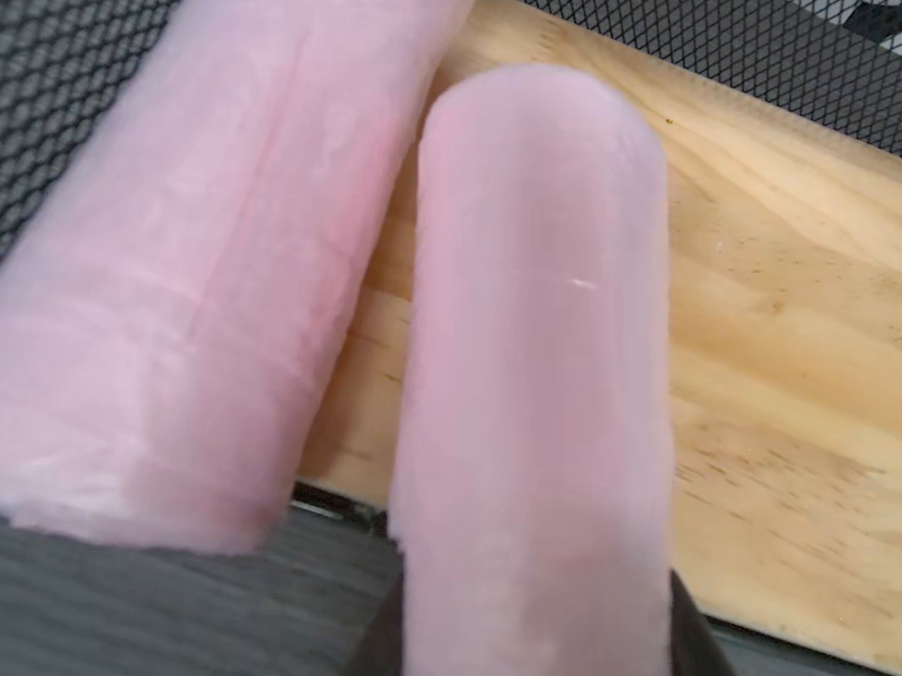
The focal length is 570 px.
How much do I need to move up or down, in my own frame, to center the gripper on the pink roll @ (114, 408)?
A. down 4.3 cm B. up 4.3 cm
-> B
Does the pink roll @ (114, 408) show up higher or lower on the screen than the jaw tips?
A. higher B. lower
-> A
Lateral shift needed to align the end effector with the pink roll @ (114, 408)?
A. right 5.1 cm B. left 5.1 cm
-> B
